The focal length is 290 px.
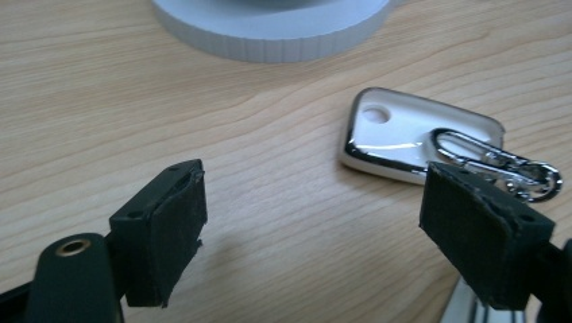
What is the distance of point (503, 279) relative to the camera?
0.209 feet

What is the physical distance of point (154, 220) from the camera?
0.065 metres

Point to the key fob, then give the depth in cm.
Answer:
(412, 137), 12.8 cm

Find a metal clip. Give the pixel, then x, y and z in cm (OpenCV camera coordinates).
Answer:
(503, 164), at (8.7, 0.1, 11.7)

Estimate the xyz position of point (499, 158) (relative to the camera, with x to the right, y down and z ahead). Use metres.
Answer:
(0.088, -0.002, 0.120)

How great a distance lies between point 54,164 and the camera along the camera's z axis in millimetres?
129

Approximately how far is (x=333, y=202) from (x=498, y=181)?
6.7 cm

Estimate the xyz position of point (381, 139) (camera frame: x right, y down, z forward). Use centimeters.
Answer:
(4.1, -1.0, 12.6)

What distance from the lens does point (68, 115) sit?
0.143 metres

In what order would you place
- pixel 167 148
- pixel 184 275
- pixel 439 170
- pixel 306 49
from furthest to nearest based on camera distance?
pixel 306 49
pixel 167 148
pixel 184 275
pixel 439 170

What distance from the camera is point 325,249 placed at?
113 millimetres

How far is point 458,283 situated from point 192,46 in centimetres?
17.5

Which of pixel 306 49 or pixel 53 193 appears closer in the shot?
pixel 53 193

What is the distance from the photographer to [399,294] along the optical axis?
0.105 m

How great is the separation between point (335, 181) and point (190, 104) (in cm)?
8.2

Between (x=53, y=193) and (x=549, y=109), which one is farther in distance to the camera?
(x=549, y=109)

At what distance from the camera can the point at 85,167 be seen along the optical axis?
0.128m

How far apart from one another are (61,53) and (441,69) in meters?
0.218

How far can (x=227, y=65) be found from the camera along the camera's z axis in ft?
0.538
